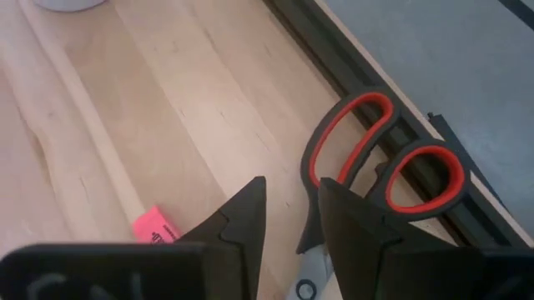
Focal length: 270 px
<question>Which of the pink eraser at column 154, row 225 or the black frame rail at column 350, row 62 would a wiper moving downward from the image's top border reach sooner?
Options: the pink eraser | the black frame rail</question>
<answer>the black frame rail</answer>
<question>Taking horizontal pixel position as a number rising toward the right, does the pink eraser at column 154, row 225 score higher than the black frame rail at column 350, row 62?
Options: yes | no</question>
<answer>no</answer>
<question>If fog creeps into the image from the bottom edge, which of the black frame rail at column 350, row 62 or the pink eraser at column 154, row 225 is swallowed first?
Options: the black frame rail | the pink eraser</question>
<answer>the pink eraser</answer>
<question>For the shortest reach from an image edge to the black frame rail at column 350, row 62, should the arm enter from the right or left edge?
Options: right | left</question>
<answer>right</answer>
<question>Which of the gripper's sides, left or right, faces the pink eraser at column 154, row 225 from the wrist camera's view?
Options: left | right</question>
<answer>left</answer>
